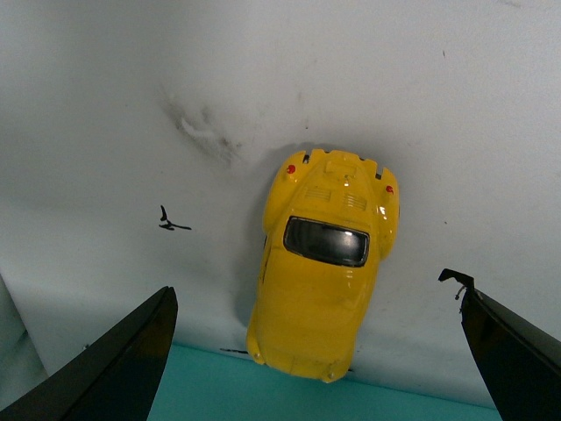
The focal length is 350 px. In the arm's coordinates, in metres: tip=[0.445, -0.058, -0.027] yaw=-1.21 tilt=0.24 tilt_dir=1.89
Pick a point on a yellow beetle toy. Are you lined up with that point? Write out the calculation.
Yellow beetle toy: at (324, 264)
Spot straight below the gripper: (314, 274)
Gap right in the picture ≈ 0.002 m
Gap up in the picture ≈ 0.003 m
Picture right, in the arm's axes = (cos(yaw), sin(yaw)) = (cos(-1.21), sin(-1.21)) = (0.353, -0.936)
Picture up, in the arm's axes = (-sin(yaw), cos(yaw)) = (0.936, 0.353)
Move = gap right × picture right + gap up × picture up = 0.002 × (0.353, -0.936) + 0.003 × (0.936, 0.353) = (0.004, -0.001) m
Target = tip + move = (0.445, -0.058) + (0.004, -0.001) = (0.449, -0.059) m
Length of the move = √(0.004² + (-0.001)²) = 0.004 m
Lined up (within 0.02 m)? 0.004 < 0.02, so yes
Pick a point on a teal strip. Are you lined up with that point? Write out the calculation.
Teal strip: at (264, 399)
Spot straight below the gripper: (314, 274)
Gap right in the picture ≈ -0.019 m
Gap up in the picture ≈ -0.091 m
Picture right, in the arm's axes = (cos(yaw), sin(yaw)) = (cos(-1.21), sin(-1.21)) = (0.353, -0.936)
Picture up, in the arm's axes = (-sin(yaw), cos(yaw)) = (0.936, 0.353)
Move = gap right × picture right + gap up × picture up = -0.019 × (0.353, -0.936) + (-0.091) × (0.936, 0.353) = (-0.092, -0.014) m
Target = tip + move = (0.445, -0.058) + (-0.092, -0.014) = (0.353, -0.072) m
Length of the move = √((-0.092)² + (-0.014)²) = 0.093 m
Lined up (within 0.02 m)? 0.093 ≥ 0.02, so no
